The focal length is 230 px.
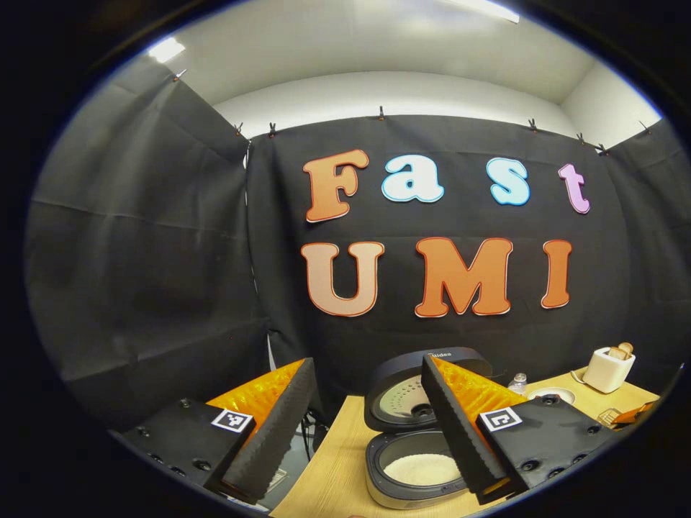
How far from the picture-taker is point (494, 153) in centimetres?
70.9

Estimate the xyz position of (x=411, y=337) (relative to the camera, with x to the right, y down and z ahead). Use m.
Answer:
(0.233, 0.320, 0.759)

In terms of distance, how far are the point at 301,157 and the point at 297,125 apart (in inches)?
10.28

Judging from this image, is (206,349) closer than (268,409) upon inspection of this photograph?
No

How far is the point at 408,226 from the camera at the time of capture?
0.79 metres

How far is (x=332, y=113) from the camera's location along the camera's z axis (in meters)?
0.93

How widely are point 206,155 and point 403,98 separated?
0.94 metres

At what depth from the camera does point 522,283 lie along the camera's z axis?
25.87 inches

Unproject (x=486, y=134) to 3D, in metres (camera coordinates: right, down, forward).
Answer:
(0.593, -0.622, 0.721)

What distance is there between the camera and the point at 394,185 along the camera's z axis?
0.81 metres

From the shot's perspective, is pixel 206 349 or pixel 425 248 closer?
pixel 206 349

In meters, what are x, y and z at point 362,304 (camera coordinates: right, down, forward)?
(0.060, 0.189, 0.821)

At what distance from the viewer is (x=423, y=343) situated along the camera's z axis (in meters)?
0.75

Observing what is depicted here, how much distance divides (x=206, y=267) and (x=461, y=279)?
0.87m

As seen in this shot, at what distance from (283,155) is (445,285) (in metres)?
0.94

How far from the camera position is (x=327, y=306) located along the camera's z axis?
866mm

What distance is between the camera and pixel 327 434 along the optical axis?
0.50m

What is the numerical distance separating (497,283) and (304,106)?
1.31m

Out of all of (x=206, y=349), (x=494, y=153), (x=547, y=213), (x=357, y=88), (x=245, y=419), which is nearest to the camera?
(x=245, y=419)

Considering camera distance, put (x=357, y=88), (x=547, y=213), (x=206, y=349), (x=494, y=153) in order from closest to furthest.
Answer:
1. (x=206, y=349)
2. (x=547, y=213)
3. (x=494, y=153)
4. (x=357, y=88)

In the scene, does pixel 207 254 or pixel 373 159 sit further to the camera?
pixel 373 159

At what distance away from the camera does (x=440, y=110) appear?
0.81 metres

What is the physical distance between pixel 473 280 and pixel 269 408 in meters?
0.78
